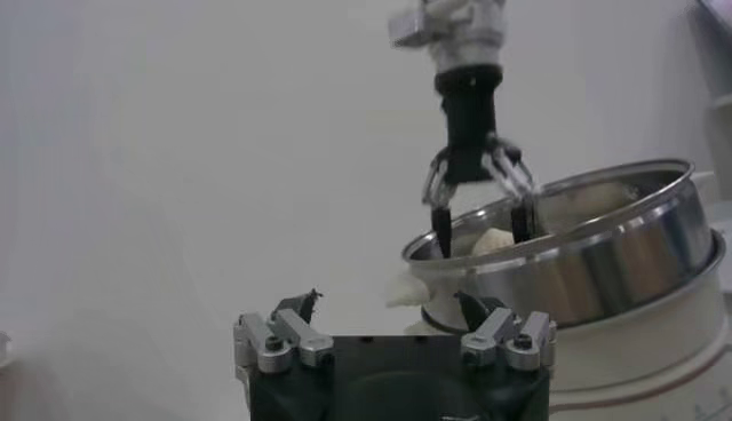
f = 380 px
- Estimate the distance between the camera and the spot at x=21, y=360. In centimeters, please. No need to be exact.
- 59 centimetres.
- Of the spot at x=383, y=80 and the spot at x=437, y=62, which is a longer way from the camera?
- The spot at x=383, y=80.
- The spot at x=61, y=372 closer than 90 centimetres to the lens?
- Yes.
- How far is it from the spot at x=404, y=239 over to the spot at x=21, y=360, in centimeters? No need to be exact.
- 66 centimetres.
